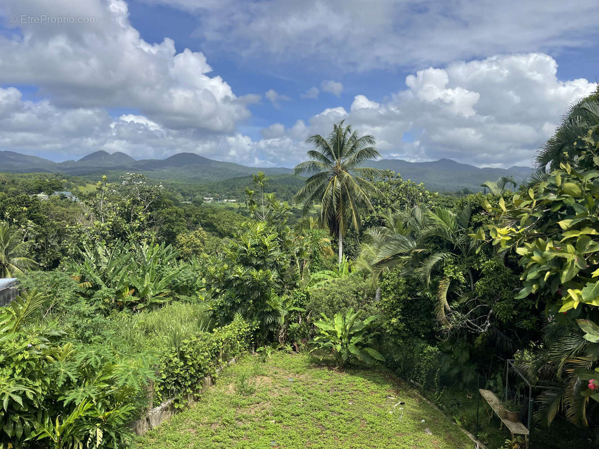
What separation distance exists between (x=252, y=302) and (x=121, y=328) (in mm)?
2926

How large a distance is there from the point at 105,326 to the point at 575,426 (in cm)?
860

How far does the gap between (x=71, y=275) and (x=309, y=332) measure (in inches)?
286

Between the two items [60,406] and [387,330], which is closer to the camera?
[60,406]

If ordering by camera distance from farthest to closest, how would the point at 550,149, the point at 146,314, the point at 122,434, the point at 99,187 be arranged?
the point at 99,187
the point at 146,314
the point at 550,149
the point at 122,434

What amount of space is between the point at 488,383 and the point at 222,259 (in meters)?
7.75

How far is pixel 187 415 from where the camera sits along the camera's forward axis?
5949 millimetres

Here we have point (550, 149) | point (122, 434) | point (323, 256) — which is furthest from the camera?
point (323, 256)

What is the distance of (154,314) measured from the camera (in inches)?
346

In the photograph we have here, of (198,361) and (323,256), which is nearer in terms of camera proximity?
(198,361)

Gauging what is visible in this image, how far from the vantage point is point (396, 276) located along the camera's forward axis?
27.7ft

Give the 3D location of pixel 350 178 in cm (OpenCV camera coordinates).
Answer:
(313, -279, 2075)

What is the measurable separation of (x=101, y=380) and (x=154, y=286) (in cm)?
658

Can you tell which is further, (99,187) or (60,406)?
(99,187)

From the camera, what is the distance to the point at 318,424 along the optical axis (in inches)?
235

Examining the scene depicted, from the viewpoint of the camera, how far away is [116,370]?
4180 millimetres

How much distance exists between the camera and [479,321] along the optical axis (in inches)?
275

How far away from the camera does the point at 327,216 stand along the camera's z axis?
21.4 meters

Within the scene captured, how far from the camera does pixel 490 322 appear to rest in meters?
6.62

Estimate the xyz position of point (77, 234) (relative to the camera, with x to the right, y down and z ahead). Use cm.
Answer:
(-1496, 66, 2295)

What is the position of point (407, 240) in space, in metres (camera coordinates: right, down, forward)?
(2.65, 0.39, 8.35)

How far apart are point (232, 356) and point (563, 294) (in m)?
6.86

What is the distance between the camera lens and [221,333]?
753 centimetres
